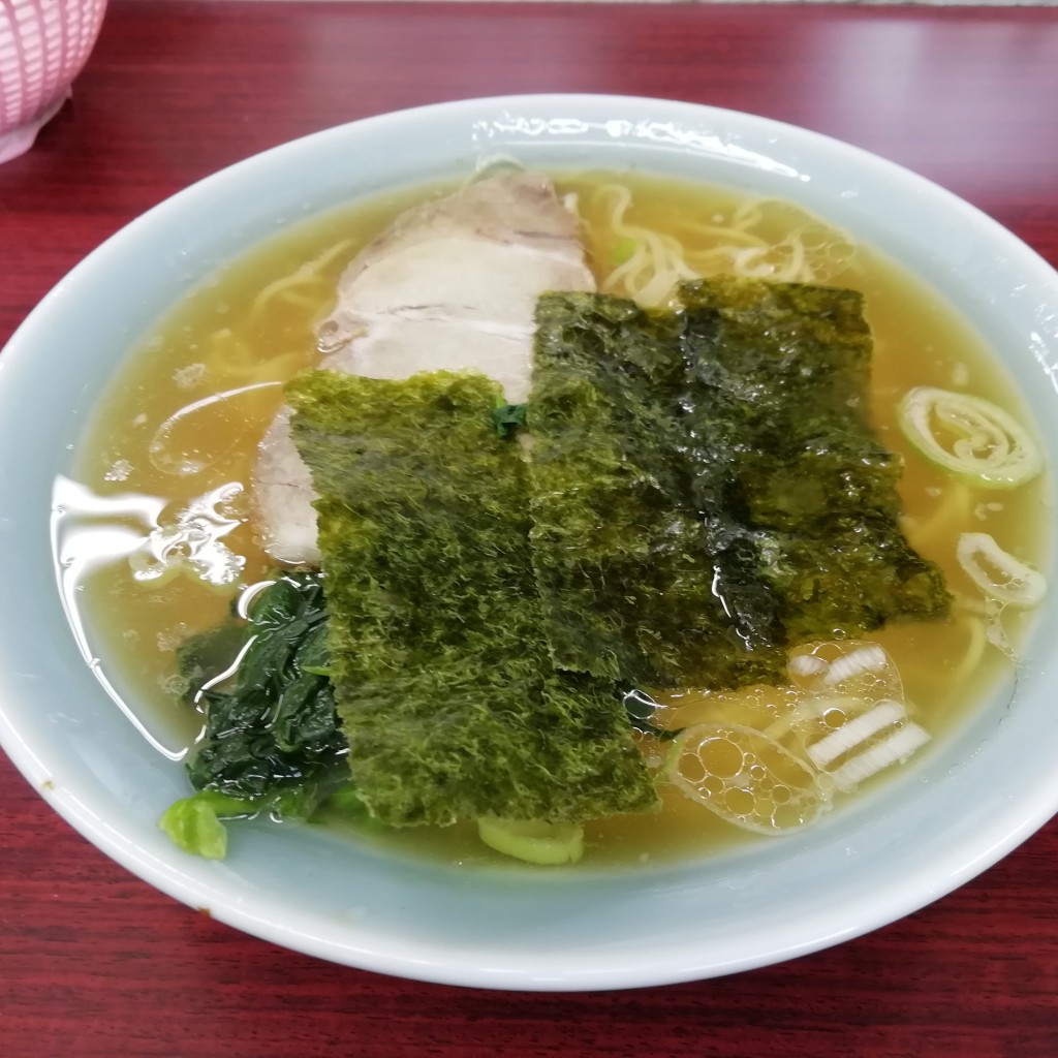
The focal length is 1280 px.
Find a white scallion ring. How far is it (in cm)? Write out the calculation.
Pixel: (972, 436)
Edges: (900, 402), (1039, 472)
Span in pixels = sqrt((1039 - 900)**2 + (472 - 402)**2) = 156 px
True span ~ 2.5 cm
Depth = focal length * true span / span in pixels = 1280 * 2.5 / 156 = 20.5 cm
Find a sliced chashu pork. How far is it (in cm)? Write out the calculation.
Pixel: (431, 318)
Edges: (256, 509), (552, 188)
Span in pixels = sqrt((552 - 256)**2 + (509 - 188)**2) = 437 px
True span ~ 7.7 cm
Depth = focal length * true span / span in pixels = 1280 * 7.7 / 437 = 22.6 cm
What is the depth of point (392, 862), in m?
0.17
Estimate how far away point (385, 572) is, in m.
0.17
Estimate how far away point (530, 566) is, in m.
0.18
